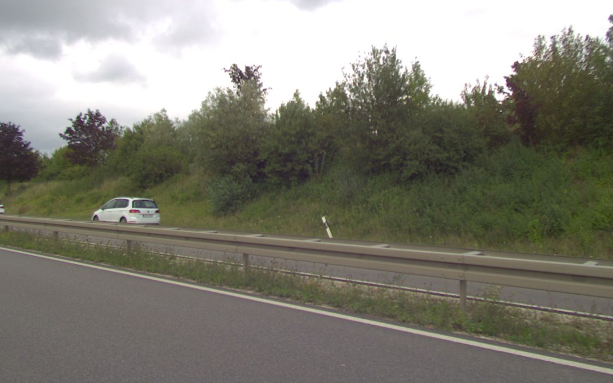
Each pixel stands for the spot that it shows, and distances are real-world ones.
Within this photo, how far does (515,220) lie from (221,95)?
1924 centimetres

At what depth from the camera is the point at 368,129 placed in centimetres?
2672

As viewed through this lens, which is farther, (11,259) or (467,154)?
(467,154)

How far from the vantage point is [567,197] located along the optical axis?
63.9 ft

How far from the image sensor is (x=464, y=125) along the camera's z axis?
23877 mm

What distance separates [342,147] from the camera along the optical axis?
105 ft

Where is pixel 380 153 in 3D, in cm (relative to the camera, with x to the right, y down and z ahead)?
(390, -195, 2662)

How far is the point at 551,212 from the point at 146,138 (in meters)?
42.8

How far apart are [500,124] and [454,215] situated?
6994mm

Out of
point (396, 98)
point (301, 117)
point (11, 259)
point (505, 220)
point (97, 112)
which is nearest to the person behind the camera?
point (11, 259)

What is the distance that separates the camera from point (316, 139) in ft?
99.5

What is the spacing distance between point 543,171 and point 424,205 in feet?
17.1

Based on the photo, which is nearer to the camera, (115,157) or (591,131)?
(591,131)

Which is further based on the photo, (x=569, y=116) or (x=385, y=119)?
(x=385, y=119)

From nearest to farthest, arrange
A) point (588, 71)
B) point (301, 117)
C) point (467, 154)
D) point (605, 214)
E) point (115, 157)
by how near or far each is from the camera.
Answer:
point (605, 214)
point (588, 71)
point (467, 154)
point (301, 117)
point (115, 157)

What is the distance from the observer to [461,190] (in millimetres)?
22281

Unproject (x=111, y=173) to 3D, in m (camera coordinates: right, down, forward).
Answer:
(-21.17, -1.91, 54.32)

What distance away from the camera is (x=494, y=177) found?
22.9 metres

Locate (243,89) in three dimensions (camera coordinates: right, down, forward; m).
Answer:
(-4.13, -6.50, 32.69)

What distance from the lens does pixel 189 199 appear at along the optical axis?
3548cm

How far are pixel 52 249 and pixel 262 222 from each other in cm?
1508

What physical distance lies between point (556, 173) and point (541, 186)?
3.28 ft

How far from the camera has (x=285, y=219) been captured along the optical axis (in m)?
27.3
